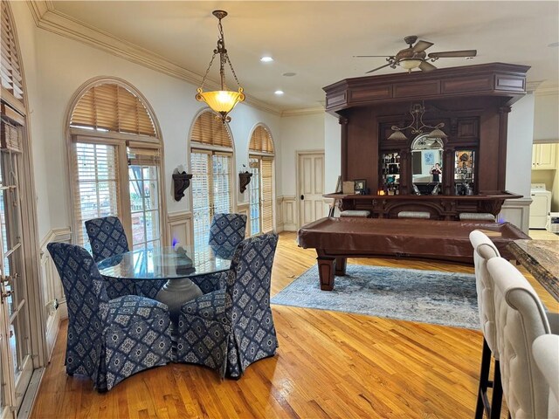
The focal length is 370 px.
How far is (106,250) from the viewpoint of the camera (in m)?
3.60

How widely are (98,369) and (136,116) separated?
3.13 m

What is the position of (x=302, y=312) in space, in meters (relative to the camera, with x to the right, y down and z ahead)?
(0.24, 1.07, 3.86)

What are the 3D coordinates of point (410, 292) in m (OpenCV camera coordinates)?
(1.54, 0.98, 4.41)

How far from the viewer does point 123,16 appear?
11.8 feet

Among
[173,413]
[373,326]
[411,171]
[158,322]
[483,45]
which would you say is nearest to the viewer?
[173,413]

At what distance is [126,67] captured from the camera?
174 inches

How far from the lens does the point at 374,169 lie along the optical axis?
6.80 m

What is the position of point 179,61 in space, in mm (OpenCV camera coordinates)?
(-1344, -1990, 5031)

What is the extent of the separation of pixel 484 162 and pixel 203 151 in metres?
4.68

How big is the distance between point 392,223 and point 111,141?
3.62 metres

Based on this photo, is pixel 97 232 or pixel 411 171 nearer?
pixel 97 232

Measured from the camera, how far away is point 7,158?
2422 mm

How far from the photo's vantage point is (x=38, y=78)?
342cm

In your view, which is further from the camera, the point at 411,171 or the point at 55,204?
the point at 411,171

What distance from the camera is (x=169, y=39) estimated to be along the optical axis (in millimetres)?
4223

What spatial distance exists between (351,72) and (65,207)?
4331 mm

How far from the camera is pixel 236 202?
23.1ft

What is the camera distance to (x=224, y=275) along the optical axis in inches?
143

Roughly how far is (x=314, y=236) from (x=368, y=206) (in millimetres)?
2595

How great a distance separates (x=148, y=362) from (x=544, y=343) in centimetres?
259

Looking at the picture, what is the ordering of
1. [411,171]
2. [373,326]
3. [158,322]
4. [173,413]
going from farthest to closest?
[411,171] > [373,326] > [158,322] > [173,413]

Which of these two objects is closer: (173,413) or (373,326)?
(173,413)
